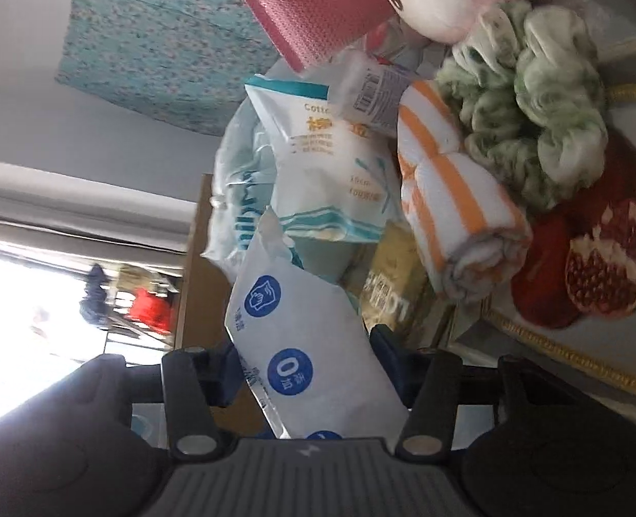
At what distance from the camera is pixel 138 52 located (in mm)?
1632

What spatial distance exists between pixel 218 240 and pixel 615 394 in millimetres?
353

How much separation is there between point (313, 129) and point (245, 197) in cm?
11.7

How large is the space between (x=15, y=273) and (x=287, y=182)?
141.42 inches

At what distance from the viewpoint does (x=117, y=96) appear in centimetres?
181.9

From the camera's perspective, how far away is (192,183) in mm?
1855

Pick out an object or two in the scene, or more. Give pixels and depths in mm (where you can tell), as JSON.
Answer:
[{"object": "cotton pad pack", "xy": [330, 171], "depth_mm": 248}, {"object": "green ruffled cloth", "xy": [535, 119]}, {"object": "orange-striped rolled towel", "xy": [458, 217]}]

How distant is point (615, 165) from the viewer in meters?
0.127

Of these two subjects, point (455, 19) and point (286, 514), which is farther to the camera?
point (455, 19)

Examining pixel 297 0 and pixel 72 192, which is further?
pixel 72 192

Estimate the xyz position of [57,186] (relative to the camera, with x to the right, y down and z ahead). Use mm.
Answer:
(-1311, -357, 1581)

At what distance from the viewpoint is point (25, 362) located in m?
2.385

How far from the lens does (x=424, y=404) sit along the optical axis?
0.232ft

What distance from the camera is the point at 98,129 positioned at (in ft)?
5.788

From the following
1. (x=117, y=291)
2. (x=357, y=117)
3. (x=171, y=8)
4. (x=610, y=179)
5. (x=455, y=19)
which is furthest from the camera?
(x=117, y=291)

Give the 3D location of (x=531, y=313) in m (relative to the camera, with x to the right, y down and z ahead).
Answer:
(0.109, 0.028, 0.173)

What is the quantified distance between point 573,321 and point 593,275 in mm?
24

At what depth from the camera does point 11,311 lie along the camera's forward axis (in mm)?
2480
